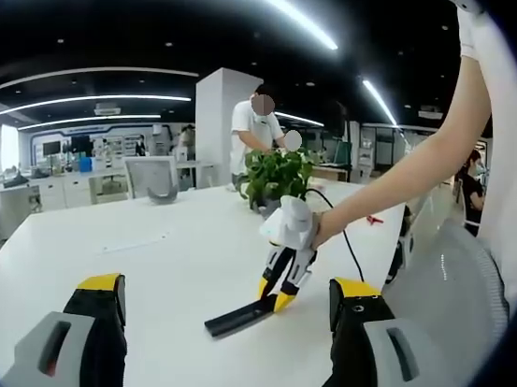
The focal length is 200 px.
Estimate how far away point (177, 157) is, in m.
3.53
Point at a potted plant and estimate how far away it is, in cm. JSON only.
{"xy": [277, 173], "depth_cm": 81.0}
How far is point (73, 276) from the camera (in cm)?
33.1
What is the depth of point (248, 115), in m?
1.68
